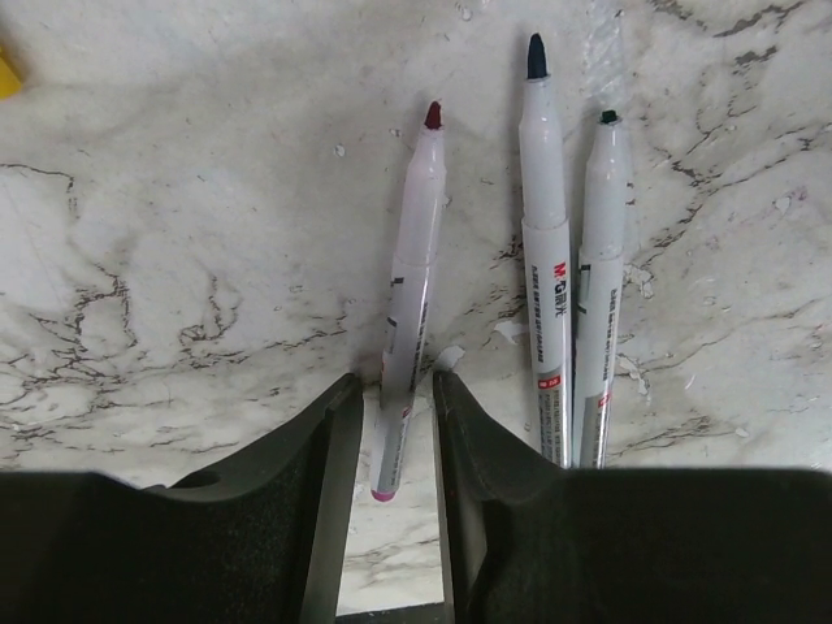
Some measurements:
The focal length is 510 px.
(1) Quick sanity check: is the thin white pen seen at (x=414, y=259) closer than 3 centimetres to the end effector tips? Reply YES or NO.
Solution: NO
